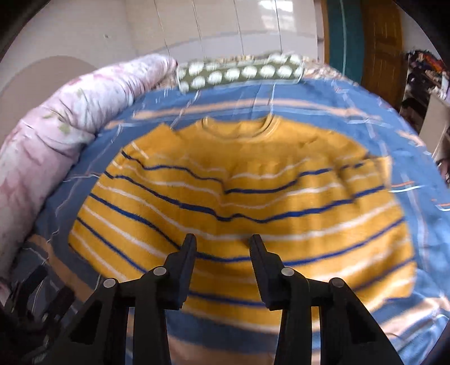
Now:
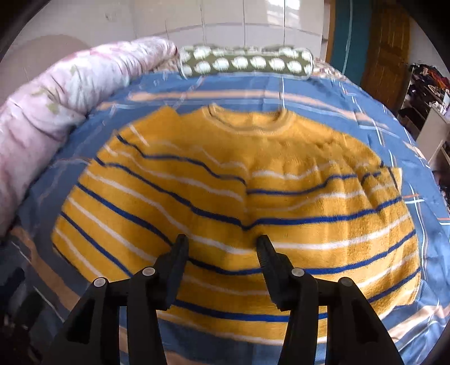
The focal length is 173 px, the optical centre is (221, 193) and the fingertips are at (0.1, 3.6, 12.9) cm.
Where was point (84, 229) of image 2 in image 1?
[97, 230]
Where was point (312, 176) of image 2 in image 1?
[285, 174]
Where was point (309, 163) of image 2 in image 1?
[286, 162]
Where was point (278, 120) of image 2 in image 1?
[264, 126]
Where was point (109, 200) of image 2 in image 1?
[117, 205]
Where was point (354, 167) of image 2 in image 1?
[332, 161]
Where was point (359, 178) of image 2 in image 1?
[335, 171]
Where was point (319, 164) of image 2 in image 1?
[295, 162]
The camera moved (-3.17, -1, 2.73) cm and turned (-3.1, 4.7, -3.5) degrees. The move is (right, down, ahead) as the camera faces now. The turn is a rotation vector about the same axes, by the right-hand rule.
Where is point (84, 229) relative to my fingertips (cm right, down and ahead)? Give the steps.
Match in image 1: (97, 230)
Lens distortion: too large to triangulate
Depth by eye: about 13.3 cm
Right of the camera: about -14.1 cm
Down from the camera: about 3.7 cm
Offset = (right, down, depth) - fingertips = (-14.1, 3.7, 13.3) - (0.1, 3.6, 12.9) = (-14.2, 0.1, 0.4) cm
Between the fingers? no
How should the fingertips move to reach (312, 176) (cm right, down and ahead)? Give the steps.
Match in image 1: (285, 174)
Lens distortion: too large to triangulate
Depth by eye: about 14.9 cm
Right of the camera: about 8.7 cm
Down from the camera: about -1.6 cm
Offset = (right, down, depth) - fingertips = (8.7, -1.6, 14.9) - (0.1, 3.6, 12.9) = (8.6, -5.2, 2.0) cm
Between the fingers? no
